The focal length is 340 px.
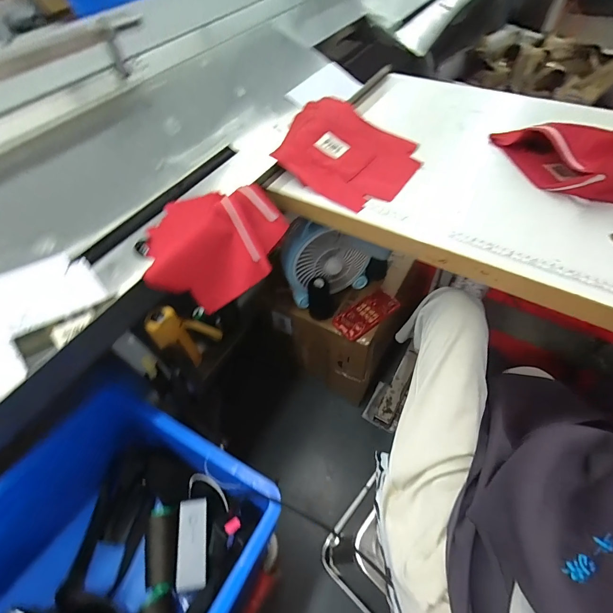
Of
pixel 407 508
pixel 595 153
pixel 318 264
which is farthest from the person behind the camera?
pixel 318 264

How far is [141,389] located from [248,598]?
0.401m

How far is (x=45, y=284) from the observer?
0.490 m

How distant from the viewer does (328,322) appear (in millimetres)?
826

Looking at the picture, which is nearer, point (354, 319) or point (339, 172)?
point (339, 172)

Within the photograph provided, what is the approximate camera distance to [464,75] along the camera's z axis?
1.709 m

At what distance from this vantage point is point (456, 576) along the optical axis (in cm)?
34.2

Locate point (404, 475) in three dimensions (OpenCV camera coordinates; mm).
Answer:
(129, 223, 448)

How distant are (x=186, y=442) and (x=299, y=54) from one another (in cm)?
108.3

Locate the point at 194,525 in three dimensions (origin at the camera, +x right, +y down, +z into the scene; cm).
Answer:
(-19.1, 37.4, 57.7)

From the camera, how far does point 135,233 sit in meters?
0.574

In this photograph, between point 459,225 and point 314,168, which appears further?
point 459,225

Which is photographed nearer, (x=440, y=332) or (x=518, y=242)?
(x=440, y=332)

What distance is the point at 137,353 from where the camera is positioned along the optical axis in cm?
60.7

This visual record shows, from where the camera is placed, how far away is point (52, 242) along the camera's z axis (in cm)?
52.5

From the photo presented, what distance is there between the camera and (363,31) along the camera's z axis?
1.321 m

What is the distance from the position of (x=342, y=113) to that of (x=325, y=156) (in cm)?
11.0

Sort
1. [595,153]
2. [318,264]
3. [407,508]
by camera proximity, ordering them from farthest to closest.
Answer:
[318,264] > [595,153] > [407,508]

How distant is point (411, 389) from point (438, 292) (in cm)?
21.1

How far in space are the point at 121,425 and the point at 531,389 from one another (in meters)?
0.733

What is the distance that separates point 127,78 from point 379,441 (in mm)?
1114

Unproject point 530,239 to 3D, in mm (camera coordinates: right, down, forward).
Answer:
(669, -201, 1010)

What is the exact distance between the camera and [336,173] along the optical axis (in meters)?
0.549
